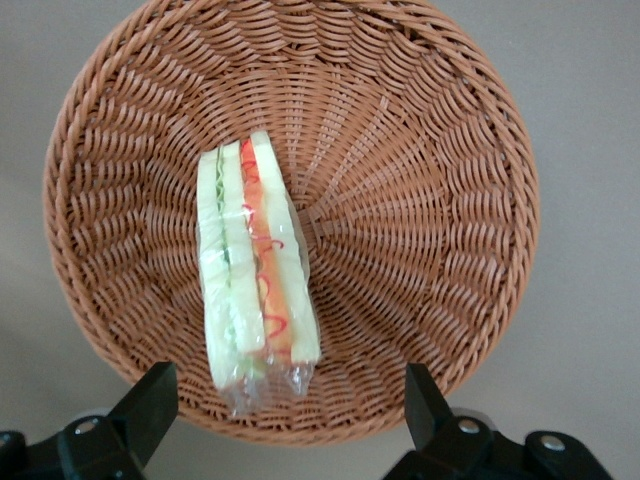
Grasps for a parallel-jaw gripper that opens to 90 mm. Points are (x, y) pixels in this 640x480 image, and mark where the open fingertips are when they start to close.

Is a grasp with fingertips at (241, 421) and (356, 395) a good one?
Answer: No

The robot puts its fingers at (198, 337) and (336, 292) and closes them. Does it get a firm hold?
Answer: Yes

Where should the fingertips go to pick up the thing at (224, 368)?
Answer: [[184, 279], [319, 240]]

